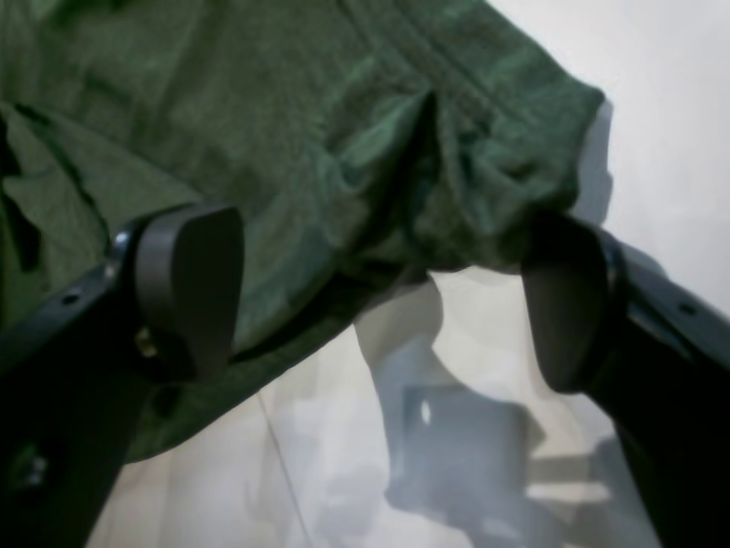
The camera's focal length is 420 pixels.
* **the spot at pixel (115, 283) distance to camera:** 2.7 inches
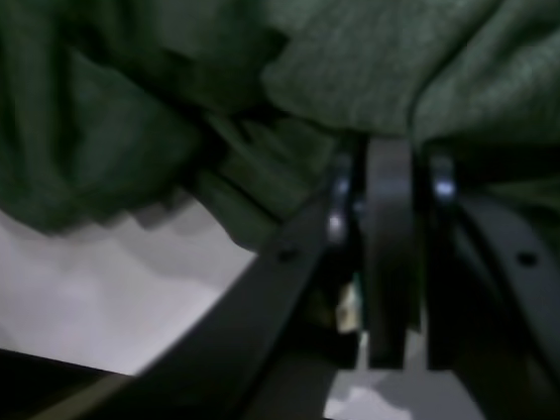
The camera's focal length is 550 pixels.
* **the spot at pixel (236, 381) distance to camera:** 2.5 inches
